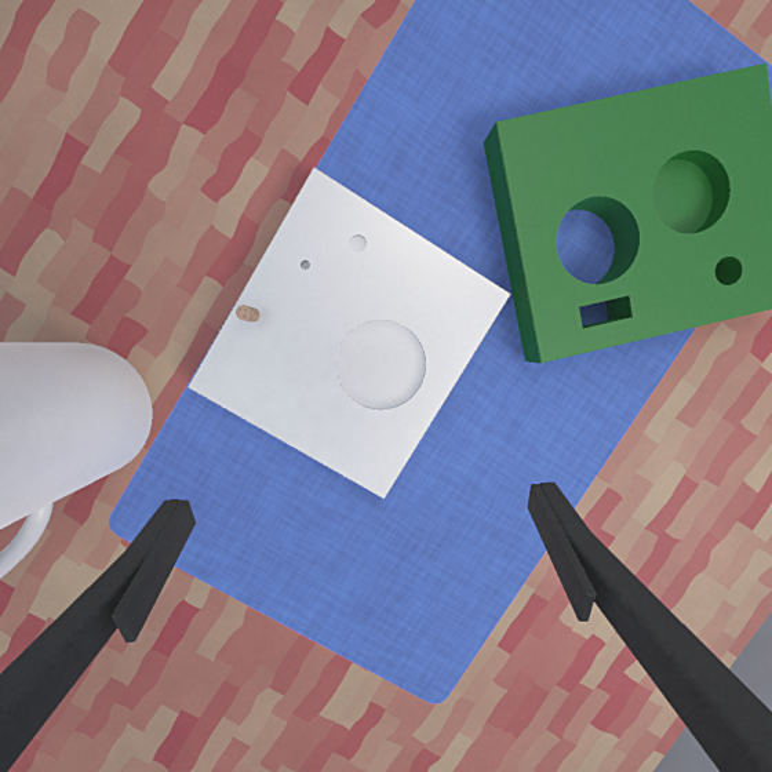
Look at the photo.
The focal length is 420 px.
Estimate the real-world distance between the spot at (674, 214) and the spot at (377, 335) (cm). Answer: 18.8
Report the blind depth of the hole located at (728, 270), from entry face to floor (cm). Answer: 1.5
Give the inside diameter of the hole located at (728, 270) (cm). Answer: 1.6
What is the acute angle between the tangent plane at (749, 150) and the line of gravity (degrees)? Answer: 90
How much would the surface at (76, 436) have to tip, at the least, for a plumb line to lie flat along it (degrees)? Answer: 0
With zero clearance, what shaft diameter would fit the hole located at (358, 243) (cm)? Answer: 1.0
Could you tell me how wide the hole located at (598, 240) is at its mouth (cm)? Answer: 4.8
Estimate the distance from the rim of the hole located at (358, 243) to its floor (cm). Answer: 0.3
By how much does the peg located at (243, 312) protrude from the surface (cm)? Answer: 1.6
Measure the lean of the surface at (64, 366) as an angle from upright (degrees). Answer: 0
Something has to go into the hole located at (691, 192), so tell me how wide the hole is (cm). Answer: 4.5
